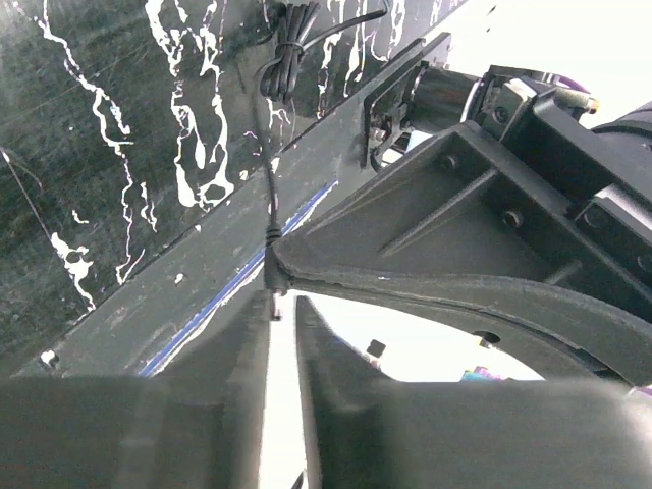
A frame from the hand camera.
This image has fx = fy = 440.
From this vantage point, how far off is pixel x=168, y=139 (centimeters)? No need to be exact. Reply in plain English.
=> The range from the camera to pixel x=168, y=139 is 19 cm.
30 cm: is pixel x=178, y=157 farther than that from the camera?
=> no
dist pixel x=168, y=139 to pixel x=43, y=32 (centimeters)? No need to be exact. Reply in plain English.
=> A string stretched from pixel x=168, y=139 to pixel x=43, y=32 would measure 7 cm.
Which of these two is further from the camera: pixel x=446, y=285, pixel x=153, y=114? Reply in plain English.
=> Looking at pixel x=446, y=285 and pixel x=153, y=114, the one further back is pixel x=153, y=114.
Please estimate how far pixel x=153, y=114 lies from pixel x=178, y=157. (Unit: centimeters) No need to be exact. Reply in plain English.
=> Measured point to point, pixel x=153, y=114 and pixel x=178, y=157 are 3 cm apart.
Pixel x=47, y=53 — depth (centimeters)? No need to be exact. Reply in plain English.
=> The camera sees pixel x=47, y=53 at a depth of 13 cm.
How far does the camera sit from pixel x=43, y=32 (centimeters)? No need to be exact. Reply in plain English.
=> In this image, the depth of pixel x=43, y=32 is roughly 13 cm.
